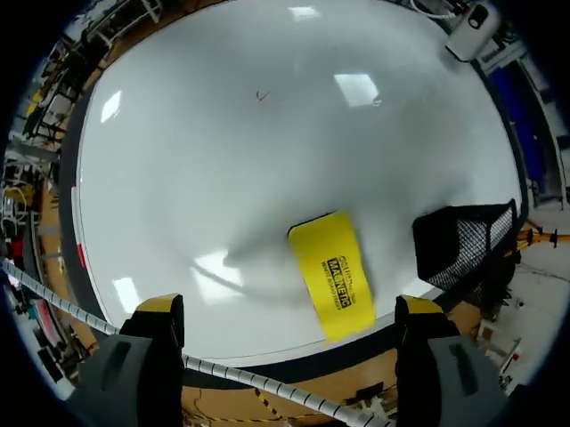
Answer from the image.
- Ranking the point at (x=269, y=245) and the eraser located at (x=334, y=271) by distance from the camera, which comes out farther?
- the point at (x=269, y=245)
- Ranking the point at (x=340, y=263) and the point at (x=280, y=378) by distance from the camera, which comes out farther?
- the point at (x=280, y=378)
- i need the depth for the point at (x=133, y=166)
- 160 mm
- Need depth of the point at (x=289, y=363) from the camera.
- 168 mm
- Quick one: depth of the point at (x=207, y=106)?
- 161 mm
- What is the direct line distance between the eraser located at (x=334, y=271) and the point at (x=133, y=166)?
- 245 mm
